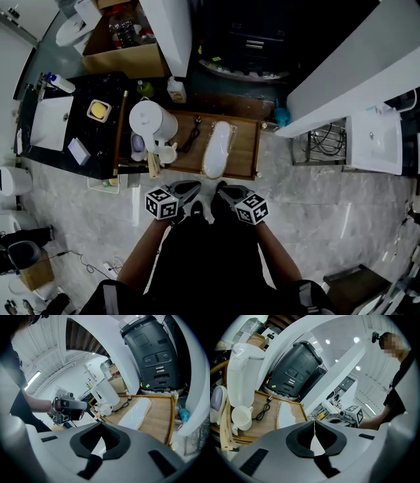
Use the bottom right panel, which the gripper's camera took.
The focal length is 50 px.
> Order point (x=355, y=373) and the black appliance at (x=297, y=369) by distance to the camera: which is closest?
the black appliance at (x=297, y=369)
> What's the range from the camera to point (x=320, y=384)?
approx. 84.2 cm
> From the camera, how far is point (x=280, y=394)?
approx. 75.2 cm
